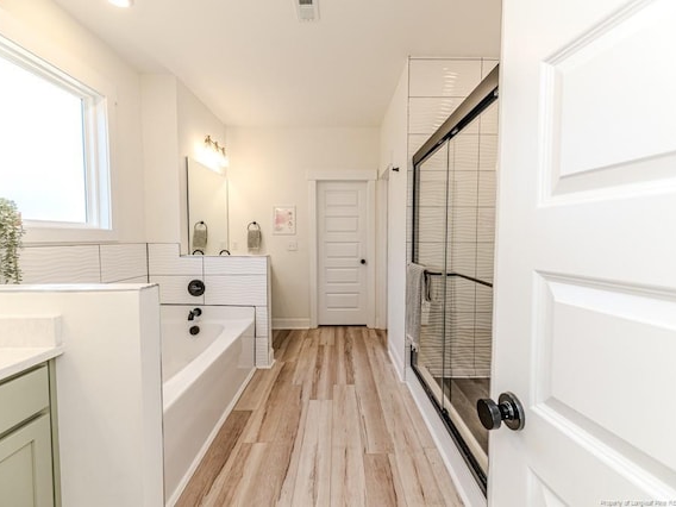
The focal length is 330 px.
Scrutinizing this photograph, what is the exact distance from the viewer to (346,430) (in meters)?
2.01

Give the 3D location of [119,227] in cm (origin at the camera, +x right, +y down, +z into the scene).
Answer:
(-161, -19, 248)

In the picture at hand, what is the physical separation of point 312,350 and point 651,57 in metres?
3.36

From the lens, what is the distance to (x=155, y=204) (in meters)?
2.79

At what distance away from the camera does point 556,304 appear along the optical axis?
1.66 ft

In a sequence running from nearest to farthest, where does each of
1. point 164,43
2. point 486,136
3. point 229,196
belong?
point 486,136, point 164,43, point 229,196

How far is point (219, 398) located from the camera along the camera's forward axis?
2101mm

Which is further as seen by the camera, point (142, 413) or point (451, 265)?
point (451, 265)

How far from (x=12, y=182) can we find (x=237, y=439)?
5.99 ft

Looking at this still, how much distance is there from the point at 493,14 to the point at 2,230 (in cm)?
283

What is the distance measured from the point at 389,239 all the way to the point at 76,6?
112 inches

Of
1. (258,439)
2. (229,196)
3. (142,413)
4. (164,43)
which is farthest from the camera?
(229,196)

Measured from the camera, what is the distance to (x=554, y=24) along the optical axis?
1.66ft

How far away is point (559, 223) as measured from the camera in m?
0.49

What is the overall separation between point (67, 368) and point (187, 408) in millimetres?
709

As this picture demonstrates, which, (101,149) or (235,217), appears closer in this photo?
(101,149)

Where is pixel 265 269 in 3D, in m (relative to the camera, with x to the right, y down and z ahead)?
(-0.63, 0.14, 2.91)

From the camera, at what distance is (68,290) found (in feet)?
3.53

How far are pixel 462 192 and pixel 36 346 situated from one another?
2.01 metres

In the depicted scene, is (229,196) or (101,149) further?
(229,196)

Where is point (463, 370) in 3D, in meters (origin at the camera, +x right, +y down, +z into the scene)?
(0.71, 0.66, 1.83)

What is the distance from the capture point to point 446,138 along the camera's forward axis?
1.93 meters

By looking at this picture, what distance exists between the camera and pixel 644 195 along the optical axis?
1.21ft
